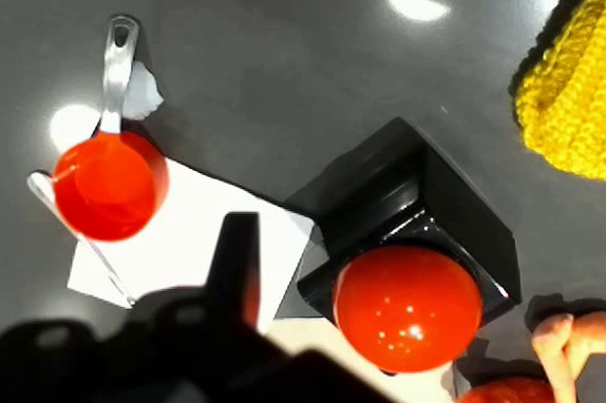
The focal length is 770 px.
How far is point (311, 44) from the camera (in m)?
0.485
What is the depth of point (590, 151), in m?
0.456
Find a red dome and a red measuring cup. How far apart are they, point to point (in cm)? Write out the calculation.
Red dome: pixel (406, 292), depth ≈ 43.3 cm
Red measuring cup: pixel (111, 176), depth ≈ 52.3 cm
Gap in the image plane ≈ 20.1 cm
Depth gap = 52.3 − 43.3 = 9.0 cm
Total distance = √(gap in the image plane² + depth gap²) = √(20.1² + 9.0²) = 22.0 cm
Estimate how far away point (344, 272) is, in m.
0.459
